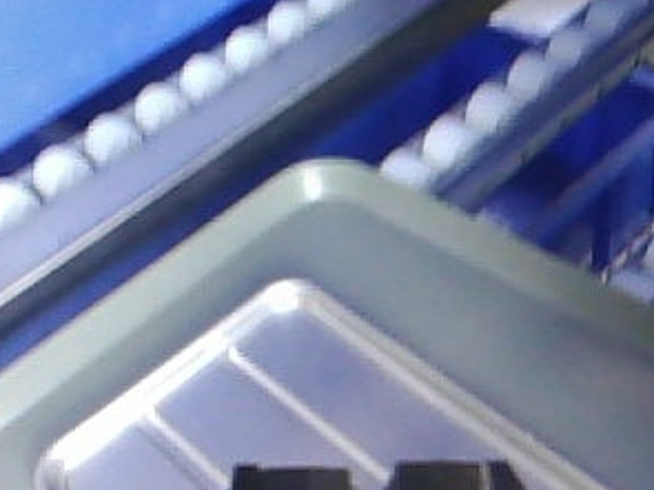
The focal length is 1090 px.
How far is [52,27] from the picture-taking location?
0.61m

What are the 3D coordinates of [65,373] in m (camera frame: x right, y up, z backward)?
(-0.113, -0.056, -0.479)

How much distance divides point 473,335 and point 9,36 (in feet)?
0.99

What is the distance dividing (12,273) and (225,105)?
5.75 inches

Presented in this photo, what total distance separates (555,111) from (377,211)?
13.8cm

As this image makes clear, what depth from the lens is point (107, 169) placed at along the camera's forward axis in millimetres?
566

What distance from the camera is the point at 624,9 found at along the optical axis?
635 millimetres

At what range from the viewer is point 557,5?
0.67 metres

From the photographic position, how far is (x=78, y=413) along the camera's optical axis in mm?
467

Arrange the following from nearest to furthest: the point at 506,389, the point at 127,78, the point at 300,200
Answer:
the point at 506,389 < the point at 300,200 < the point at 127,78

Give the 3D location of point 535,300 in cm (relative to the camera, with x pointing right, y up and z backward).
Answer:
(9.0, -2.4, -46.9)

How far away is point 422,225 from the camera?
51.1 centimetres

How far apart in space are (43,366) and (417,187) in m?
0.20

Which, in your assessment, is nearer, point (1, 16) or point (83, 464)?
point (83, 464)

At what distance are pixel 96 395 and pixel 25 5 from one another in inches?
9.17

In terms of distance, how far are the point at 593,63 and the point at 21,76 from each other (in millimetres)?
317

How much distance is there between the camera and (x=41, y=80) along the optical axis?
2.026ft

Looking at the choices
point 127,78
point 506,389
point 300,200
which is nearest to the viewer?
point 506,389

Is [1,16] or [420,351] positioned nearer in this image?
[420,351]

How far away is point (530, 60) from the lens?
2.010 feet

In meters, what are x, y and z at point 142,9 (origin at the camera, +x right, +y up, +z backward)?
(-0.107, 0.137, -0.640)

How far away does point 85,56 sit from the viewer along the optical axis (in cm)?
62.9

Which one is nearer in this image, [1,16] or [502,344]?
[502,344]
